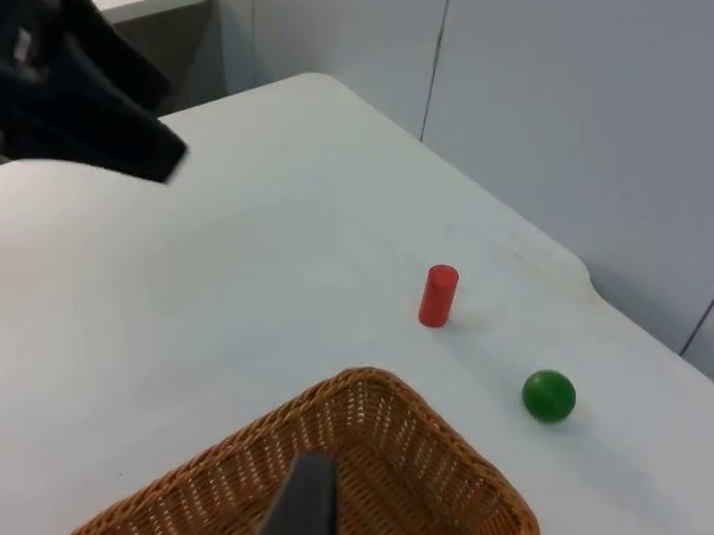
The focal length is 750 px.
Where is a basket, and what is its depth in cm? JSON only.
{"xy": [422, 499], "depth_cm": 59.8}
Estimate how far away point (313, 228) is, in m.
0.846
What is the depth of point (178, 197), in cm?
86.5
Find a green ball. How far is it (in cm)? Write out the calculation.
Location: (548, 391)
Edges: (530, 377), (567, 414)
Span in pixels = sqrt((567 - 530)^2 + (414 - 377)^2) = 52 px
Actual span ≈ 4.4 cm
Distance from the camera = focal length * actual span / span in pixels = 750 * 4.4 / 52 = 63.5 cm
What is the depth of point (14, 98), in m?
0.303
